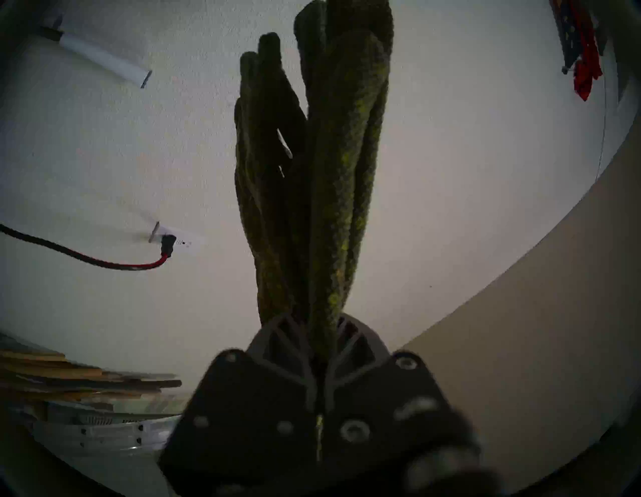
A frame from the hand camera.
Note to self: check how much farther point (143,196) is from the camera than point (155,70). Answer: 138 mm behind.
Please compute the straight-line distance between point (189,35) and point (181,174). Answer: ~241 mm
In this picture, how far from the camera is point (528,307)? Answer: About 1421 mm from the camera.
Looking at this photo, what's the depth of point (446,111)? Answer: Point (446,111) sits about 546 mm away.
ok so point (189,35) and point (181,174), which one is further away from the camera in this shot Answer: Point (181,174) is further away.
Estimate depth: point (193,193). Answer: 489 mm or so.
